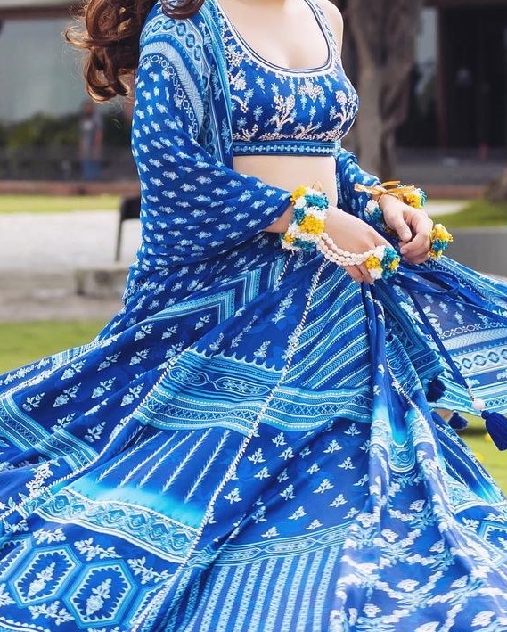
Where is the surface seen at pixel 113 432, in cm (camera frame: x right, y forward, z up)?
(-25, 356, -21)

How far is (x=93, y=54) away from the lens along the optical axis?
3.90m

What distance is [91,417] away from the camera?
3.62m

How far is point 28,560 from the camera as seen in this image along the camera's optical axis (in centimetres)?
335

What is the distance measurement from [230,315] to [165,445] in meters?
0.30

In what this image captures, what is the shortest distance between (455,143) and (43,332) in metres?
25.0

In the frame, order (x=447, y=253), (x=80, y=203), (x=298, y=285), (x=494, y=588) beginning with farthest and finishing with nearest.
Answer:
(x=80, y=203)
(x=447, y=253)
(x=298, y=285)
(x=494, y=588)

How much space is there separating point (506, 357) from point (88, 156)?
33.8 m

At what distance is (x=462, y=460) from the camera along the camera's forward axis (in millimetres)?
3478

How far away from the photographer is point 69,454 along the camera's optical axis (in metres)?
3.60

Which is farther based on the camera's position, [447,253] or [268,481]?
[447,253]

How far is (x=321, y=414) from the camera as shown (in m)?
3.47

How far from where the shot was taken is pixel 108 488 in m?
3.44

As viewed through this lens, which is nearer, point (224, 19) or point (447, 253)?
point (224, 19)

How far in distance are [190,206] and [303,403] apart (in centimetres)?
43

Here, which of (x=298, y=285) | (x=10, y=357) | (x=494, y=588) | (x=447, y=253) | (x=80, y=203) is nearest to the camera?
(x=494, y=588)

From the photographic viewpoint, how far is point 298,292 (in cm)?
364

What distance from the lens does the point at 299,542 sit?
3.28 metres

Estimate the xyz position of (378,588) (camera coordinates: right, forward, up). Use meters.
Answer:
(0.20, 3.13, -0.43)

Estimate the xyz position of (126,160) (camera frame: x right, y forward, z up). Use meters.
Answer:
(-2.41, 37.60, 2.95)

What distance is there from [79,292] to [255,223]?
1186 cm

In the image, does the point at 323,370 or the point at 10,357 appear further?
the point at 10,357

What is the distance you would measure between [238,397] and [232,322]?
156 millimetres
